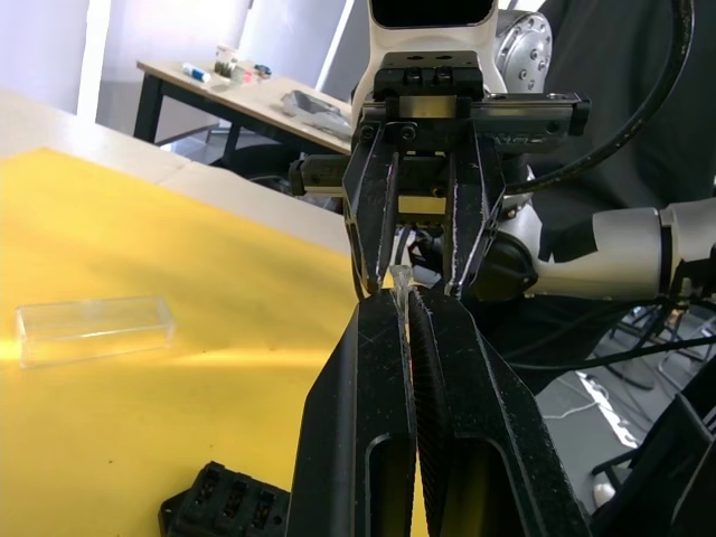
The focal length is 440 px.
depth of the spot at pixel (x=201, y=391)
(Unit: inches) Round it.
12 in
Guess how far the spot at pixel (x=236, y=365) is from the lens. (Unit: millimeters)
344 mm
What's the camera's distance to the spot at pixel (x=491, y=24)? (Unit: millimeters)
150 mm
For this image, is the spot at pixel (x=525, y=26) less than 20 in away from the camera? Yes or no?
yes
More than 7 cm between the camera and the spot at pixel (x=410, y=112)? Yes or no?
yes
